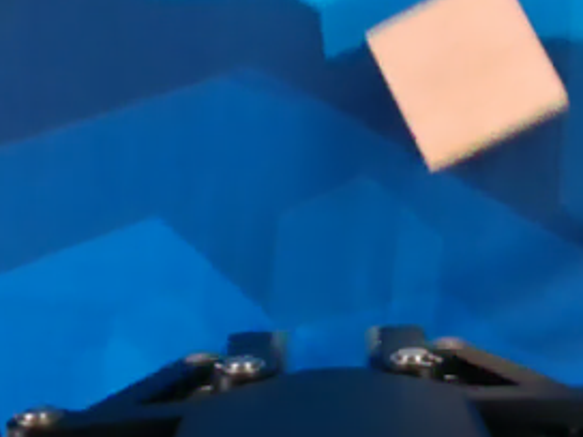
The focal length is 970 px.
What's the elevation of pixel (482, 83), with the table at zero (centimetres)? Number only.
5.6

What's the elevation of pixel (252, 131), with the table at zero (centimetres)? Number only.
0.0

